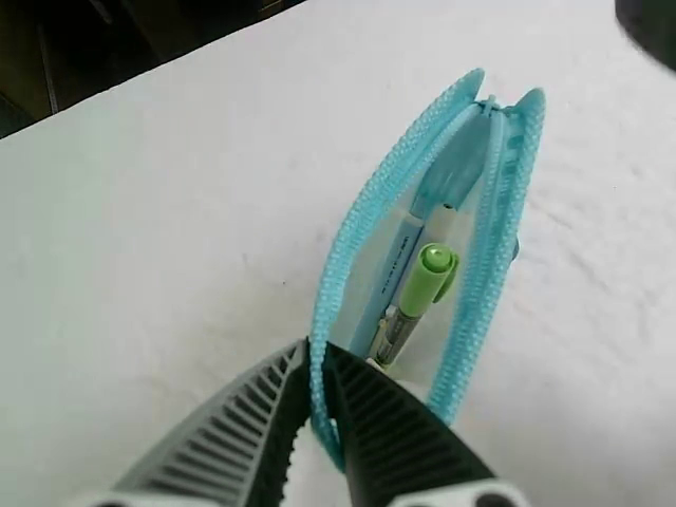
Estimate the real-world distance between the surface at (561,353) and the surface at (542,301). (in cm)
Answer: It's about 3.1cm.
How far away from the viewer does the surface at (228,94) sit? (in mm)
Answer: I'd say 358mm.
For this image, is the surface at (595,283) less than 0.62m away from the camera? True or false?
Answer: True
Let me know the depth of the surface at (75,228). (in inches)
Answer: About 13.7in from the camera.
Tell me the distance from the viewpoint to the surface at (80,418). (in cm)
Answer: Approximately 30.6cm.
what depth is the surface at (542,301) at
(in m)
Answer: It's roughly 0.282m from the lens.
